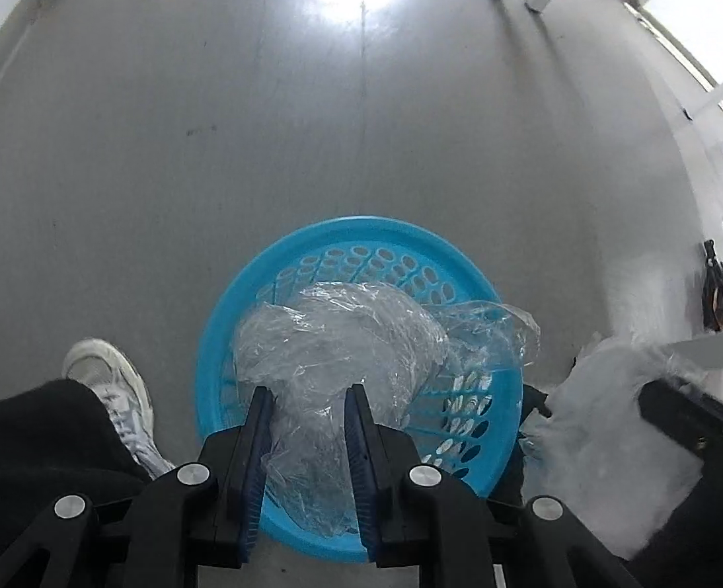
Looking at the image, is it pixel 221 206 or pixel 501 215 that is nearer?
pixel 221 206

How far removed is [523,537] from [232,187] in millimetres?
574

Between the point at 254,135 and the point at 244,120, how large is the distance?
3.3cm

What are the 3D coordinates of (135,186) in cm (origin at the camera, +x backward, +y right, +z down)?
(-51.0, -32.4, -16.0)

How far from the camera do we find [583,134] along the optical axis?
0.865 meters

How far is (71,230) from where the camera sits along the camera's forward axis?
0.465 m

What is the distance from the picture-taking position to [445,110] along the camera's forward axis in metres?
0.721

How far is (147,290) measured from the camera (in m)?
0.487

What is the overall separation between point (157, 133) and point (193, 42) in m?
0.219

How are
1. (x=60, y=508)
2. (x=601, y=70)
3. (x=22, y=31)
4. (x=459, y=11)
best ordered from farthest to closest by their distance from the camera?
(x=601, y=70)
(x=459, y=11)
(x=22, y=31)
(x=60, y=508)

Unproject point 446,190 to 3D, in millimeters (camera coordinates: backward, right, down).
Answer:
(-671, 148, -176)

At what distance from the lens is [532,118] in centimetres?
80.6

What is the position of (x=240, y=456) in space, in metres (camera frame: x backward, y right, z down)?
(-0.088, -0.028, 0.039)

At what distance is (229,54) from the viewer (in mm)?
609

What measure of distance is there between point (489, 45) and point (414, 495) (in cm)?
104.7

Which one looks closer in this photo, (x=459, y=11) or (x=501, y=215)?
(x=501, y=215)

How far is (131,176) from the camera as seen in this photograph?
51.1 centimetres

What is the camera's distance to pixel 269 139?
591 mm

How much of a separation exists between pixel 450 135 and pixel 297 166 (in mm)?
304

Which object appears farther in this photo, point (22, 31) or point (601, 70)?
point (601, 70)

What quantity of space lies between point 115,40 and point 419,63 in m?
0.605

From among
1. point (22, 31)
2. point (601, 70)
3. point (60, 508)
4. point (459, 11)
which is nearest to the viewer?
point (60, 508)

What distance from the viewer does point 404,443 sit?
95 mm
